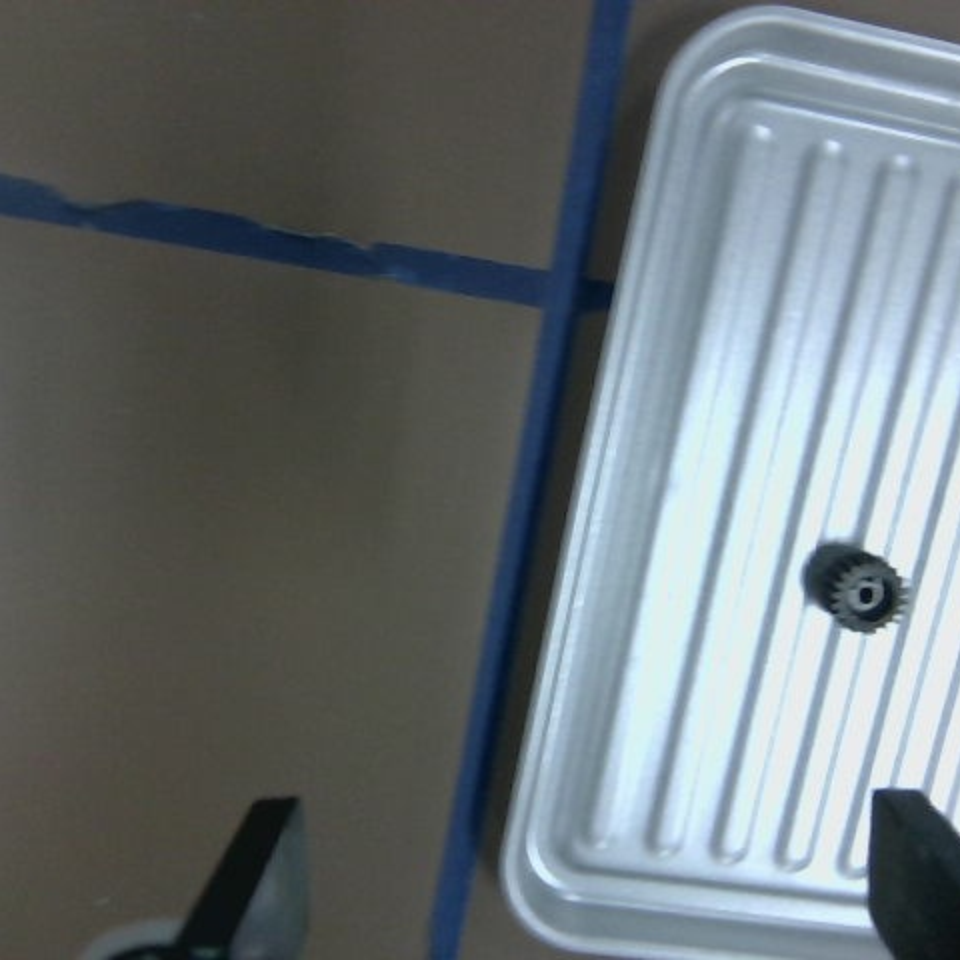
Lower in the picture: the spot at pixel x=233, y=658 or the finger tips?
the finger tips
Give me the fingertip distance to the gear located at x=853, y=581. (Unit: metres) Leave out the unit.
0.127
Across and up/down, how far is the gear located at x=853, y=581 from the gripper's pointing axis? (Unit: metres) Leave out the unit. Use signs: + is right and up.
0.081, 0.022
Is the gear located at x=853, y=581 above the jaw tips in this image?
yes
